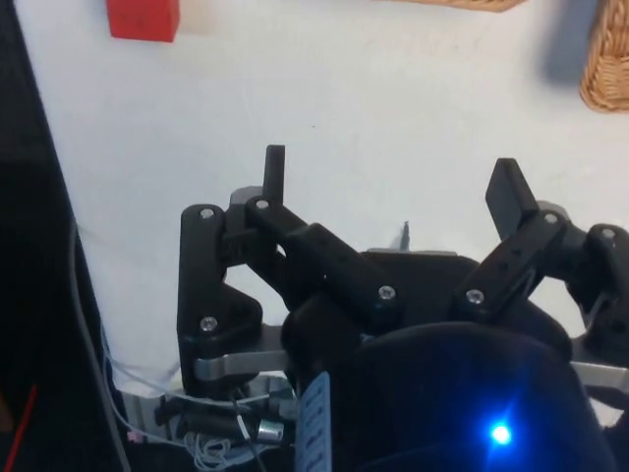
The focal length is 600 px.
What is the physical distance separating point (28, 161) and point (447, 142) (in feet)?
3.855

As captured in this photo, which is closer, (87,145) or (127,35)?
(127,35)

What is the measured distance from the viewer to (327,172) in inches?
25.38

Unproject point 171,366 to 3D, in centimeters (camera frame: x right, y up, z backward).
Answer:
(-21.1, -17.4, -87.2)

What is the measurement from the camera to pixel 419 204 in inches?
26.70

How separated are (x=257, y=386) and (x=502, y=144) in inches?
20.48

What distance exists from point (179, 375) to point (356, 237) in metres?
0.353

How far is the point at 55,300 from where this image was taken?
48.90 inches

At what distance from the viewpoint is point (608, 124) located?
0.613 metres

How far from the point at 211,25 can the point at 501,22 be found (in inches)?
10.12

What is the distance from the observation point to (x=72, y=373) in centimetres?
114.9

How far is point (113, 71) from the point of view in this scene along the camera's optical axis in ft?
1.833

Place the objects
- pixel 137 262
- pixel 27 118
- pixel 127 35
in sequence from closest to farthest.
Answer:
1. pixel 127 35
2. pixel 137 262
3. pixel 27 118

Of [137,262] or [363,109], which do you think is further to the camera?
[137,262]

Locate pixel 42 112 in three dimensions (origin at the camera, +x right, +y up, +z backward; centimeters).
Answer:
(-26.7, 13.1, -58.9)

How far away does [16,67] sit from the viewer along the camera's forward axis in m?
1.278

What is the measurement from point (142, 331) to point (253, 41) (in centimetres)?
44.6

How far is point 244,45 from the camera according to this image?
1.787 ft

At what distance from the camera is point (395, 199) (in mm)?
673

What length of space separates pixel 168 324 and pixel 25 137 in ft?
2.851

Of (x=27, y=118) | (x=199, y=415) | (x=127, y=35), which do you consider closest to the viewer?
(x=127, y=35)

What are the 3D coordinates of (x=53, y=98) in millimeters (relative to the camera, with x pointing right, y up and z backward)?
(-251, 141, -576)
